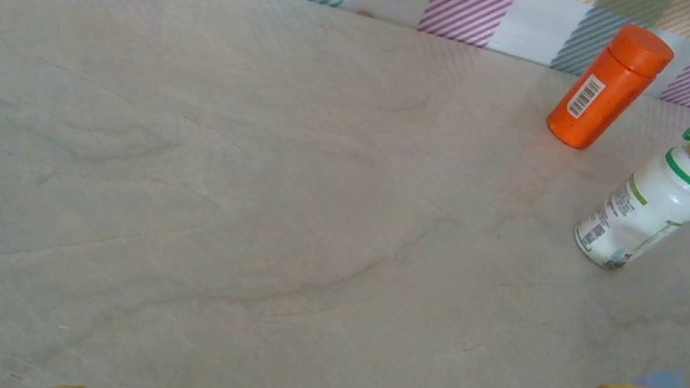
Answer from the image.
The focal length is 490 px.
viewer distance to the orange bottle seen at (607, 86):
438 mm
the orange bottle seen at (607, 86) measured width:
50 mm
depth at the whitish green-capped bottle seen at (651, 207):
341 mm
